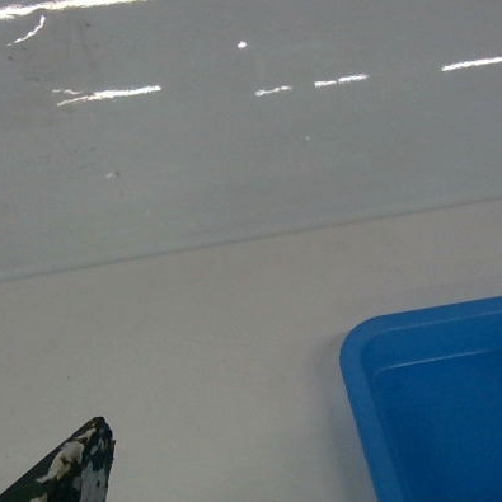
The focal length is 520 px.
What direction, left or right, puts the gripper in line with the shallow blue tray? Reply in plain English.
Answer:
I'm going with right.
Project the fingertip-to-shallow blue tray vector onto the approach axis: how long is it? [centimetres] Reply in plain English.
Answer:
Around 19.8 centimetres forward.
